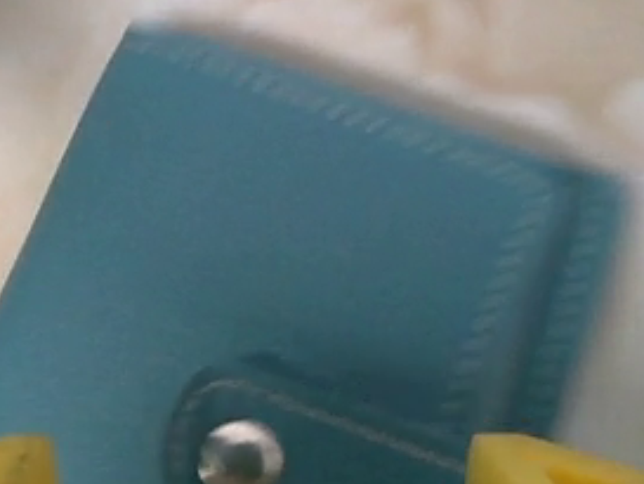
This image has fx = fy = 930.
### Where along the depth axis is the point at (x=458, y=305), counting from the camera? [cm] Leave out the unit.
13.0

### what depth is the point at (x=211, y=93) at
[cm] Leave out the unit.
13.9

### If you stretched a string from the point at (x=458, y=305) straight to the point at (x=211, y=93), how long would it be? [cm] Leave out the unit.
4.8

